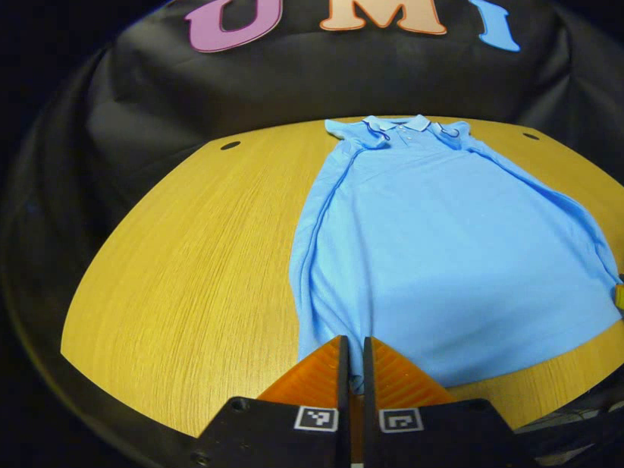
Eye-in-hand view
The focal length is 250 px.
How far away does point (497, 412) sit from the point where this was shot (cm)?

4.2 centimeters

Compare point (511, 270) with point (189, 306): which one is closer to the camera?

point (511, 270)

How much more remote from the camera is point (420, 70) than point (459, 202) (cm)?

23.1 centimeters

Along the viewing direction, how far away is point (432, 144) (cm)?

35.9 centimeters

